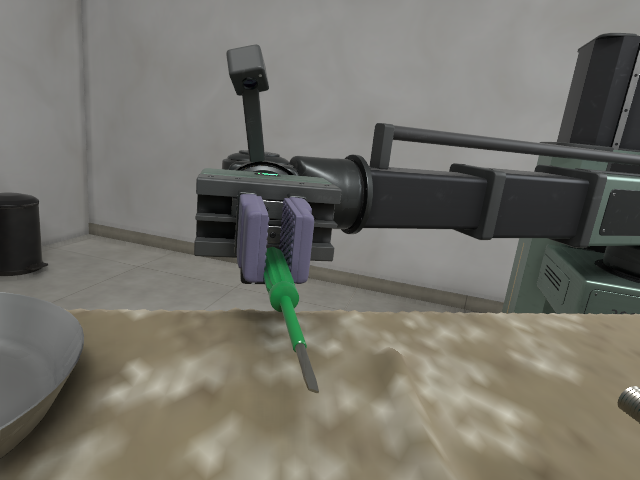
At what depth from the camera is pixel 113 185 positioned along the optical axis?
107.61 inches

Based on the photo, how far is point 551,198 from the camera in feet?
1.636

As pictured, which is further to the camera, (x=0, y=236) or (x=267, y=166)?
(x=0, y=236)

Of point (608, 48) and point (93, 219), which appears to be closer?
point (608, 48)

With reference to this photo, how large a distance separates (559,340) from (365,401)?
0.527 feet

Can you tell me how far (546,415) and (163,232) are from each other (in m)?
2.755

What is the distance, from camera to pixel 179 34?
7.817 ft

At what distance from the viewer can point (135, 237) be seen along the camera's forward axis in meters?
2.768

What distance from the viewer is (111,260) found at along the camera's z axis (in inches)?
95.53

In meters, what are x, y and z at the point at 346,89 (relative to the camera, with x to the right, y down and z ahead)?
(0.139, -0.792, 2.201)

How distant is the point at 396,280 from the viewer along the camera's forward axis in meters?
2.358

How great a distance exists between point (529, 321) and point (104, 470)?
0.274 m

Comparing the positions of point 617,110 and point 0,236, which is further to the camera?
point 0,236

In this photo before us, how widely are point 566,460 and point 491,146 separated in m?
0.386

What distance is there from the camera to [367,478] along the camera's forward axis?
0.485 ft

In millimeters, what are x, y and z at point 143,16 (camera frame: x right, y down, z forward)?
(-1020, -1291, 2417)

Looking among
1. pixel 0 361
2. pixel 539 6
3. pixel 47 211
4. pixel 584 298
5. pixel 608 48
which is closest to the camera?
pixel 0 361

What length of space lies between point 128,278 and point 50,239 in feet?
2.579

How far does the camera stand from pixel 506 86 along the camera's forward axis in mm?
1998

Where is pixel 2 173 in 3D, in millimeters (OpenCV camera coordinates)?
(-1688, -354, 2224)

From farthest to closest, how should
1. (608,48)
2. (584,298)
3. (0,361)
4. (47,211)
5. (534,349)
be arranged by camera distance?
(47,211) → (608,48) → (584,298) → (534,349) → (0,361)

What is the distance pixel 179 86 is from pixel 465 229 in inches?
93.73

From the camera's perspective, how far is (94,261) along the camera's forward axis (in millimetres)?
2382
